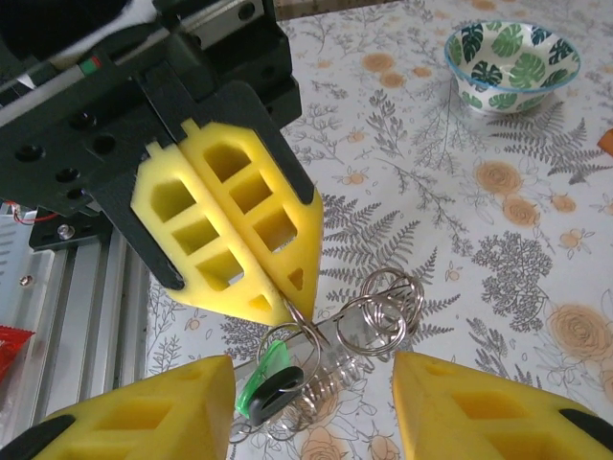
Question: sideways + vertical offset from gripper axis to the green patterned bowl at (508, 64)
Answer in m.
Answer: right 0.220 meters; up 0.064 meters

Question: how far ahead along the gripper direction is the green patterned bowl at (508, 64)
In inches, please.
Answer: 14.7 inches

